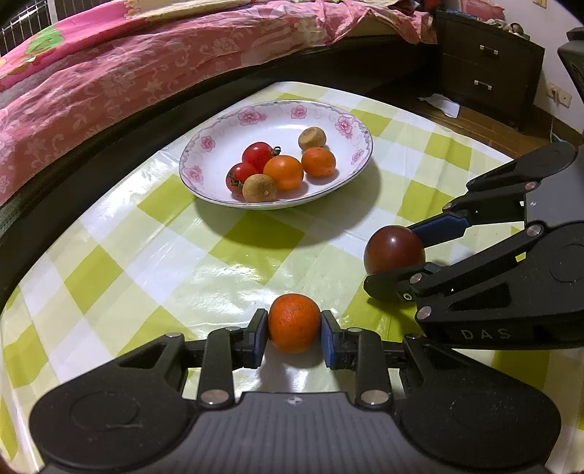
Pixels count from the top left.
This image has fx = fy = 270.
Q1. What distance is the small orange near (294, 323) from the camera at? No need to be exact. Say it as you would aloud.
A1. five inches

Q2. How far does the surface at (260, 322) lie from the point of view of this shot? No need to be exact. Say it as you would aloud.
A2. five inches

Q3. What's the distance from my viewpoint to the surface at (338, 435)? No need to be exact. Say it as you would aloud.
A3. two inches

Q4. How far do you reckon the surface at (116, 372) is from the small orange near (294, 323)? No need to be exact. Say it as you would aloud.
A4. three inches

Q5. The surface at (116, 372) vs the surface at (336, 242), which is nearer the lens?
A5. the surface at (116, 372)

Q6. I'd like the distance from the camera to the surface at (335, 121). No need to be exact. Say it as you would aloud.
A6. eleven inches

